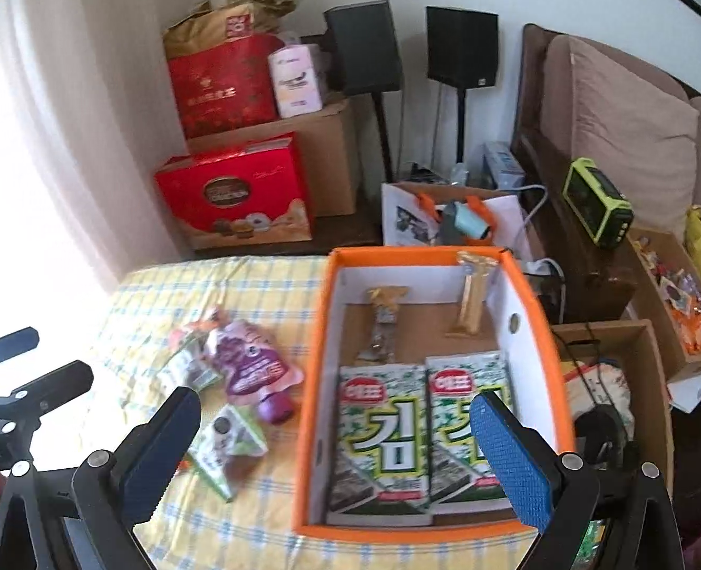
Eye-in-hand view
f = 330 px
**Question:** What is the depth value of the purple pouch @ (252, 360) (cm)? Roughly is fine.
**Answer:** 30 cm.

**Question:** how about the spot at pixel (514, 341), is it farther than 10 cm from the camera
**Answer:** Yes.

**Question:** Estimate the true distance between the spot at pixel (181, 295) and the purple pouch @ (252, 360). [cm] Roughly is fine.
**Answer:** 18 cm.

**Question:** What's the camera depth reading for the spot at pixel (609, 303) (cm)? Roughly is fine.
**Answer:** 38 cm.

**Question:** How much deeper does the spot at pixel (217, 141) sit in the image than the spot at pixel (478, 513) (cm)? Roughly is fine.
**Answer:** 45 cm.

